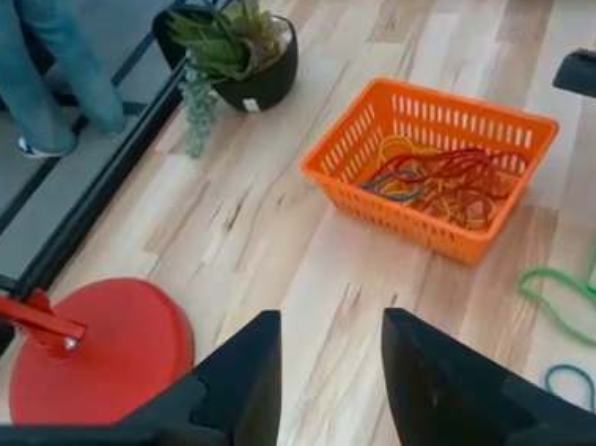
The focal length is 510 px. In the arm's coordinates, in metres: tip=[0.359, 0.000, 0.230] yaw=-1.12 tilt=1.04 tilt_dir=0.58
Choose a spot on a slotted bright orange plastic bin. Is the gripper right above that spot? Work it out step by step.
Slotted bright orange plastic bin: pixel (445, 121)
Spot straight below the gripper: below the image
Offset right in the image: about 0.075 m
Offset up in the image: about 0.277 m
Image right, in the arm's axes = (cos(yaw), sin(yaw)) = (cos(-1.12), sin(-1.12)) = (0.436, -0.900)
Image up, in the arm's axes = (-sin(yaw), cos(yaw)) = (0.900, 0.436)
Move = offset right * image right + offset up * image up = 0.075 * (0.436, -0.900) + 0.277 * (0.900, 0.436) = (0.282, 0.053) m
New position = tip + move = (0.359, 0.000) + (0.282, 0.053) = (0.641, 0.053) m
Distance to move = sqrt(0.282^2 + 0.053^2) = 0.287 m
Lined up (within 0.02 m)? 0.287 >= 0.02, so no
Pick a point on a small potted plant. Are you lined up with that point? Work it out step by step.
Small potted plant: pixel (239, 41)
Spot straight below the gripper: below the image
Offset right in the image: about -0.087 m
Offset up in the image: about 0.376 m
Image right, in the arm's axes = (cos(yaw), sin(yaw)) = (cos(-1.12), sin(-1.12)) = (0.436, -0.900)
Image up, in the arm's axes = (-sin(yaw), cos(yaw)) = (0.900, 0.436)
Move = offset right * image right + offset up * image up = -0.087 * (0.436, -0.900) + 0.376 * (0.900, 0.436) = (0.300, 0.242) m
New position = tip + move = (0.359, 0.000) + (0.300, 0.242) = (0.659, 0.242) m
Distance to move = sqrt(0.300^2 + 0.242^2) = 0.385 m
Lined up (within 0.02 m)? 0.385 >= 0.02, so no
